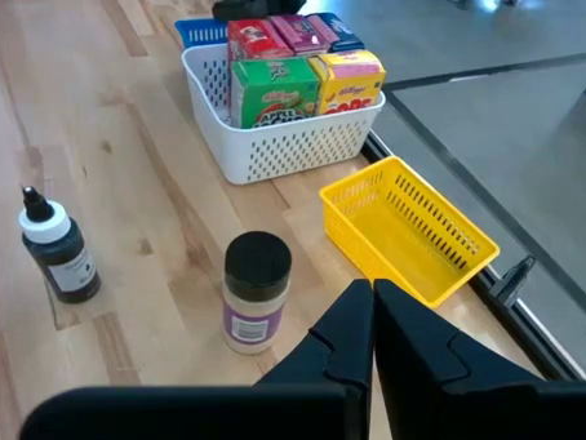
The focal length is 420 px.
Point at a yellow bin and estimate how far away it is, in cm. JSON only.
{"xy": [413, 244], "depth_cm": 45.5}
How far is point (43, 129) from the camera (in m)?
0.450
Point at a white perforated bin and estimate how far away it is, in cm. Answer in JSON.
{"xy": [267, 152], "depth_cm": 42.5}
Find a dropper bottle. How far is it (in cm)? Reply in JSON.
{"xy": [52, 236], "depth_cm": 28.0}
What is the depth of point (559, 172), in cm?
206.4
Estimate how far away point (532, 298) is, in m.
1.534
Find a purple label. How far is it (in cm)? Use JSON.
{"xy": [249, 329], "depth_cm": 31.8}
